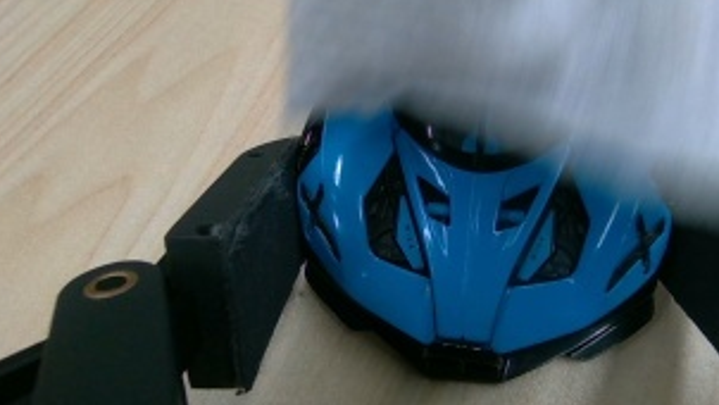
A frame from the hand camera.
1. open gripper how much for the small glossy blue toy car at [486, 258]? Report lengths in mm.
Roughly 35 mm.
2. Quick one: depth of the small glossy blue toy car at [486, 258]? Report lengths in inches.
The small glossy blue toy car at [486, 258] sits about 3.0 in away.
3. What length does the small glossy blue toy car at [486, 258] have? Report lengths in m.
0.056 m or so.
